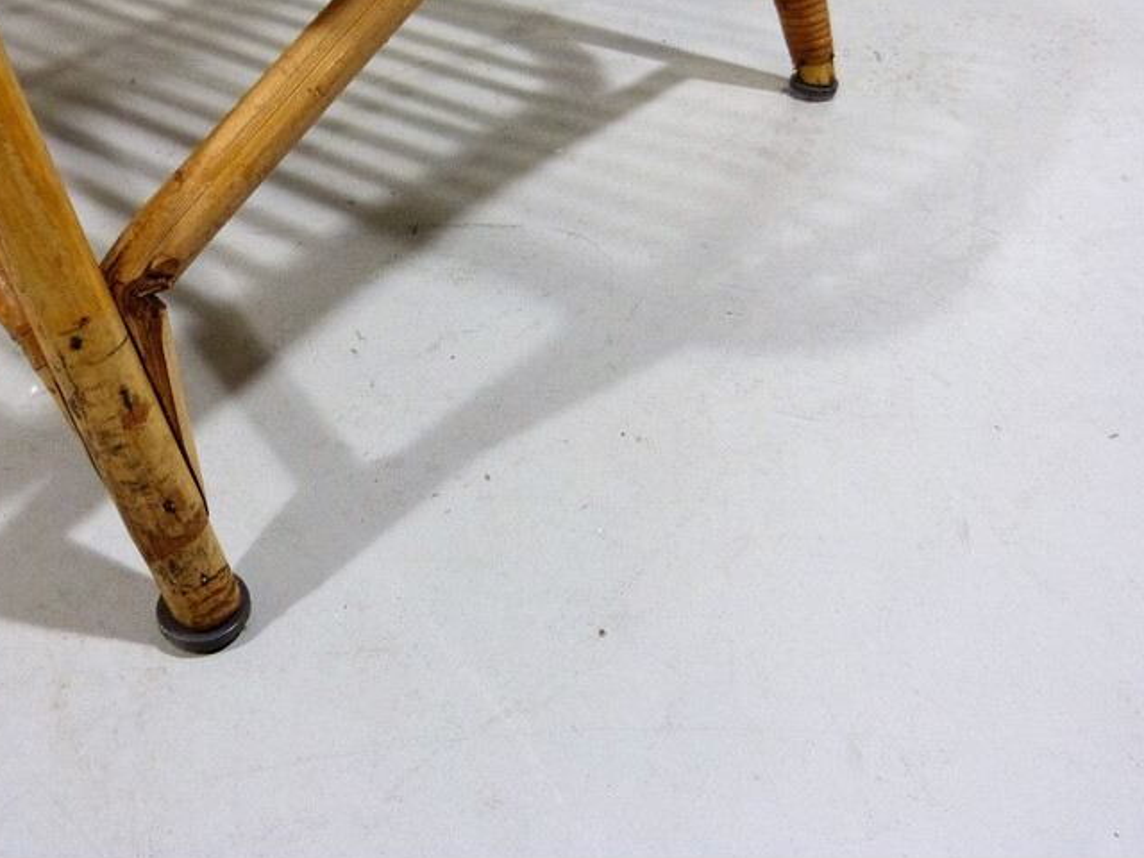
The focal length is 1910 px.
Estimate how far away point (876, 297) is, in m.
0.90
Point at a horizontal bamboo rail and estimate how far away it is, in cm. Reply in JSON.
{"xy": [344, 40], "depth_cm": 73.4}
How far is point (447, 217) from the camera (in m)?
0.96
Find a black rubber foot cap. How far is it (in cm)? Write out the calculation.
Position in the image: (206, 633)
Edge pixels: (163, 635), (247, 619)
Span in the image = √((247 - 163)² + (635 - 619)²) = 86 px
True span ≈ 3.3 cm
Depth = focal length · true span / span in the image = 1910 · 3.3 / 86 = 73.3 cm
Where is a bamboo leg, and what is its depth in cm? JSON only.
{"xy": [22, 199], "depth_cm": 62.8}
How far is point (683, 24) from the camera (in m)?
1.12
